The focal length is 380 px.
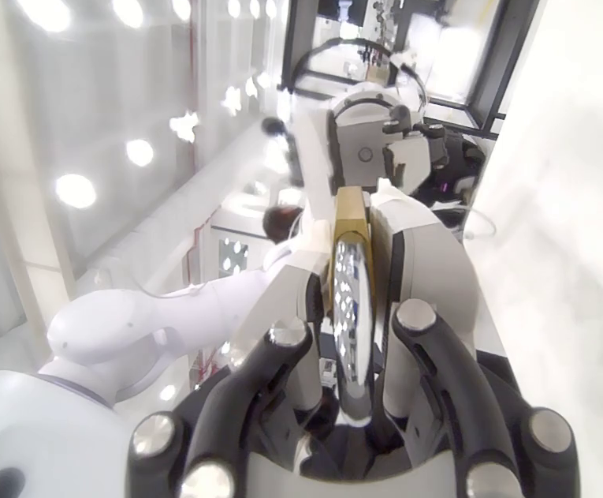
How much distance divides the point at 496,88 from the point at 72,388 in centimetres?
146.6

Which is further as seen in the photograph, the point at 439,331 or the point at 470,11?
the point at 470,11

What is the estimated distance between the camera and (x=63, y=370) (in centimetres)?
46.3

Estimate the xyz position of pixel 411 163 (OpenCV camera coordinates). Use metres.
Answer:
(0.062, -0.049, 0.212)

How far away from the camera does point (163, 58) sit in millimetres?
4634

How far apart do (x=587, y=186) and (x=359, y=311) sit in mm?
295

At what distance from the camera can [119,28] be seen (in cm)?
393.3

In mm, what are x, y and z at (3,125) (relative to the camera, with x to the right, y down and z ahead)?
(-2284, -945, 3109)

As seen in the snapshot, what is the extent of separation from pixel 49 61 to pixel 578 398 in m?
4.25

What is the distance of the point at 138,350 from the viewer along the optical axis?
0.50m

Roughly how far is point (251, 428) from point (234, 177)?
5.98 meters

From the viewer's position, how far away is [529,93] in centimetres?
42.9

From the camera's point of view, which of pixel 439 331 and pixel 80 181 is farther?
pixel 80 181

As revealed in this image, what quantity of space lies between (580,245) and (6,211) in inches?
165.54

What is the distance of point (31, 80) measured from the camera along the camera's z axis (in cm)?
325.6

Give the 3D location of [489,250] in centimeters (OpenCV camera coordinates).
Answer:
(24.8, 0.3, 48.0)

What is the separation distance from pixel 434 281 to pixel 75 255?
187.65 inches

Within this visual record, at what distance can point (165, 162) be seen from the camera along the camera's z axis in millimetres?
5190

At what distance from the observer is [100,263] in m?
4.52

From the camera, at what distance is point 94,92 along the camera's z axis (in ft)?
12.80

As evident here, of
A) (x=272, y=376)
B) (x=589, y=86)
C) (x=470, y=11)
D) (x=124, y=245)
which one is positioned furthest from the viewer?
(x=124, y=245)

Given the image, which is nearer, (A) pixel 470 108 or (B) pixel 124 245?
(A) pixel 470 108

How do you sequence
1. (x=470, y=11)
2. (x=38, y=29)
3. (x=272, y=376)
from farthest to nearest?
(x=470, y=11) > (x=38, y=29) > (x=272, y=376)
